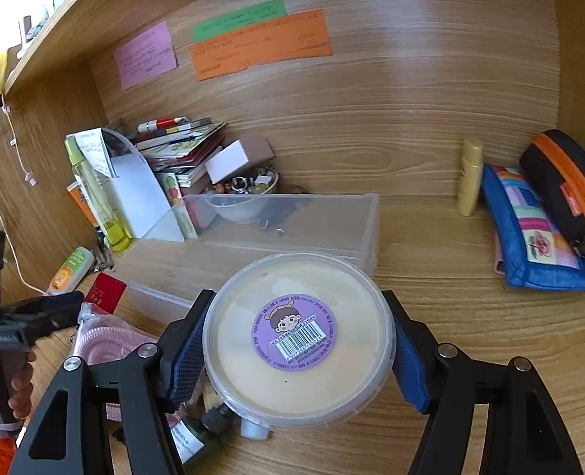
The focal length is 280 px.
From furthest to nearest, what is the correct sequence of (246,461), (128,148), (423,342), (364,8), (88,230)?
(88,230)
(128,148)
(364,8)
(246,461)
(423,342)

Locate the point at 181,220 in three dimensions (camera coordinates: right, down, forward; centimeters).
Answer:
(-16.1, -2.4, 37.8)

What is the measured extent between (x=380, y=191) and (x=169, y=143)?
1.047 ft

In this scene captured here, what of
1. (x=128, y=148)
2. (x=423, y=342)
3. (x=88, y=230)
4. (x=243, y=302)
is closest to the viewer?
(x=423, y=342)

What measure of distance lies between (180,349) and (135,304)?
264mm

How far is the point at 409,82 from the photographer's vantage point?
283 mm

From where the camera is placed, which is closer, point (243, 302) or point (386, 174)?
point (243, 302)

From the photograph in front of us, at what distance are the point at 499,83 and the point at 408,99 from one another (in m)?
0.131

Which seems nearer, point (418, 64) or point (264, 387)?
point (264, 387)

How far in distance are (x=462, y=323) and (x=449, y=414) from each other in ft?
0.680

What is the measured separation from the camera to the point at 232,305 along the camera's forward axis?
0.103 metres

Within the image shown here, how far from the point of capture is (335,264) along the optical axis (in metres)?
0.108

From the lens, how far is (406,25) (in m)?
0.236

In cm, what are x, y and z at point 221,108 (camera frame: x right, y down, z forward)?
(-11.1, -19.9, 38.6)

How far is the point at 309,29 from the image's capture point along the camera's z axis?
27.5cm

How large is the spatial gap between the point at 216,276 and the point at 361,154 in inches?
10.09

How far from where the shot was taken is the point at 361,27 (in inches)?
10.08

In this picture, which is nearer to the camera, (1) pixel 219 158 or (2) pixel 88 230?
(1) pixel 219 158

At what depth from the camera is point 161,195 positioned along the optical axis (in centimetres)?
36.2

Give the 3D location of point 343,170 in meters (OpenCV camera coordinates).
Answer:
(0.075, -0.098, 0.394)

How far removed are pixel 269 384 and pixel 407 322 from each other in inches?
2.07

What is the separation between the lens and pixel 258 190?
1.192ft

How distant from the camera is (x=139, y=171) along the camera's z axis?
1.120ft
